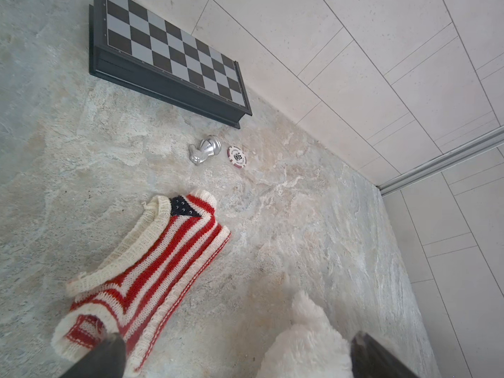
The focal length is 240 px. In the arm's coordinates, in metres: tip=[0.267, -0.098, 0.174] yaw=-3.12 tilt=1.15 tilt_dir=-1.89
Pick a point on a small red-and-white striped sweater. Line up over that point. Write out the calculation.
Small red-and-white striped sweater: at (128, 298)
Spot straight below the gripper: (117, 361)
Gap right in the picture ≈ -0.007 m, ignoring height (the point only appears right of the landing spot because of the viewpoint)
Gap up in the picture ≈ 0.044 m
Picture right, in the arm's axes = (cos(yaw), sin(yaw)) = (cos(-3.12), sin(-3.12)) = (-1.000, -0.022)
Picture up, in the arm's axes = (-sin(yaw), cos(yaw)) = (0.022, -1.000)
Move = gap right * picture right + gap up * picture up = -0.007 * (-1.000, -0.022) + 0.044 * (0.022, -1.000) = (0.008, -0.044) m
New position = tip + move = (0.267, -0.098) + (0.008, -0.044) = (0.275, -0.142) m
Distance to move = sqrt(0.008^2 + (-0.044)^2) = 0.045 m
Lined up before moving (within 0.02 m)? 0.045 >= 0.02, so no
